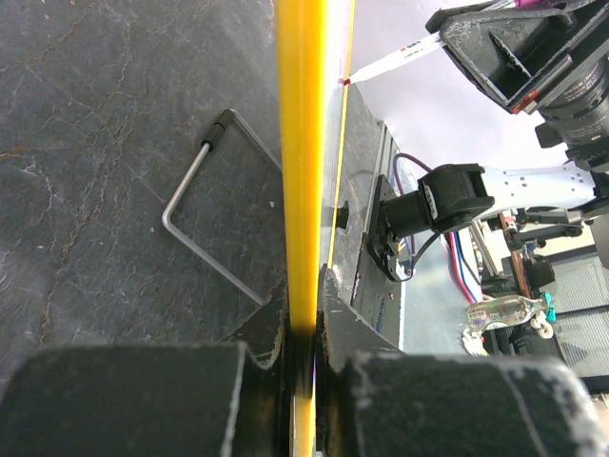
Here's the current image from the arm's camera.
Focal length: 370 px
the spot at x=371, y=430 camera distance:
3.1 cm.
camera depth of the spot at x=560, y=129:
34.2 cm.
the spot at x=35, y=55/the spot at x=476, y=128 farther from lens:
The spot at x=476, y=128.
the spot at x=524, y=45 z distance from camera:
26.3 cm.
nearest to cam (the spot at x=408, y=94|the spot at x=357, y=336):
The spot at x=357, y=336.
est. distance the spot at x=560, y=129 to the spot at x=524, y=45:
11.9 cm.
